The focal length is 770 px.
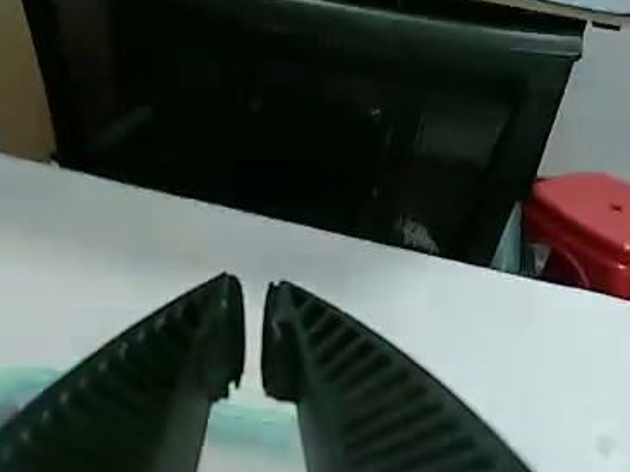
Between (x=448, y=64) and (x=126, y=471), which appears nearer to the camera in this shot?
(x=126, y=471)

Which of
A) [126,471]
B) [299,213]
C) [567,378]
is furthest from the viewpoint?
[299,213]

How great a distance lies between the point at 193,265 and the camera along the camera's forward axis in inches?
20.20

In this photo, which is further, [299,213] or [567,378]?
[299,213]

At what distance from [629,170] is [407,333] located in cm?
223.3

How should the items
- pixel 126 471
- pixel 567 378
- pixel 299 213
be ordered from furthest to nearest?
pixel 299 213 > pixel 567 378 > pixel 126 471

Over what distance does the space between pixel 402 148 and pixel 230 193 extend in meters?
0.174

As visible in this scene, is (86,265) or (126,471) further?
(86,265)

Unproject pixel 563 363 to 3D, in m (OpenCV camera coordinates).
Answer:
(0.157, 0.079, 0.498)

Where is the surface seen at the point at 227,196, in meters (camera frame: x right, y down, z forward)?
(-0.083, -0.038, 0.733)

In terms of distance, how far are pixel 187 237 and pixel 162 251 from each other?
2.4 cm

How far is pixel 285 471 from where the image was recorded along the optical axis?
39.5 cm

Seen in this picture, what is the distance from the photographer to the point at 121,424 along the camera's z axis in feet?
0.324

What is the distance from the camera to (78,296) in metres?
0.471

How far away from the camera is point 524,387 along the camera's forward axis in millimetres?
475

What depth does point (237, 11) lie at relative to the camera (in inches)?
21.89

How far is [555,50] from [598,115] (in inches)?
79.40

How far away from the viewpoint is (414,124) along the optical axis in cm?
63.5

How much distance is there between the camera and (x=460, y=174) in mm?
666

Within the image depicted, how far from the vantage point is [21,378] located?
413 mm

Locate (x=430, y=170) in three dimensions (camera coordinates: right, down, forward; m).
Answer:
(0.100, -0.057, 0.669)

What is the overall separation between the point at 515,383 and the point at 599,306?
12.0 cm

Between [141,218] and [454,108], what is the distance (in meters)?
0.263
